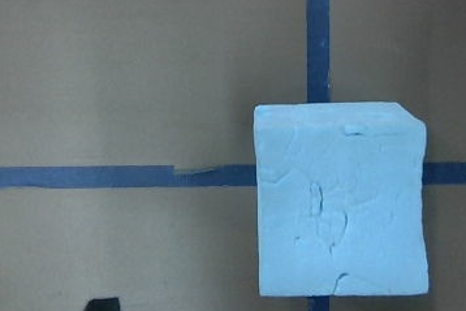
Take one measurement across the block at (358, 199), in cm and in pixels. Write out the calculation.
Actual size ≈ 5.5 cm
Opposite edges: (258, 201), (420, 198)
Apparent size = √((420 - 258)² + (201 - 198)²) = 162 px
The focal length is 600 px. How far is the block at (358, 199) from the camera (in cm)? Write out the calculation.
Depth = focal length × actual size / apparent size = 600 × 5.5 / 162 = 20.4 cm
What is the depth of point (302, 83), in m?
0.263
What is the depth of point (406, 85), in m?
0.261
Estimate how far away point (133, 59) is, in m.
0.264
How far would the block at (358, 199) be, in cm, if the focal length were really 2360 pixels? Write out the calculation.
Depth = focal length × actual size / apparent size = 2360 × 5.5 / 162 = 80.1 cm
